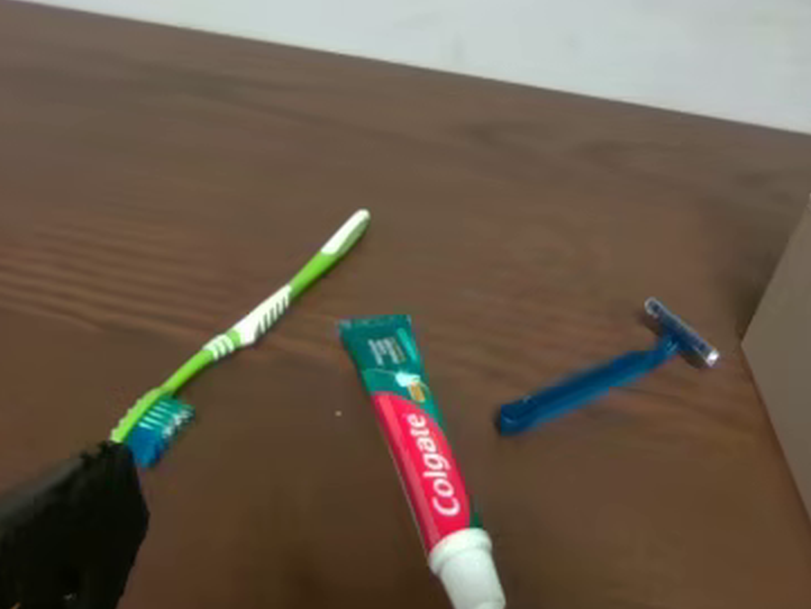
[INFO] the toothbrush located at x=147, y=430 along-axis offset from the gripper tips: 13.7 centimetres.
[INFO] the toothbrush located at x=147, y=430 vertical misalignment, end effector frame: 11.8 centimetres down.
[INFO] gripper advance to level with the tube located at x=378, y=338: 19.7 centimetres.
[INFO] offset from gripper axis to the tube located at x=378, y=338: 4.1 centimetres left, 11.8 centimetres down.
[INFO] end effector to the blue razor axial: 18.7 centimetres.
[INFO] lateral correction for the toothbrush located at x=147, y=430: 12.1 centimetres left.
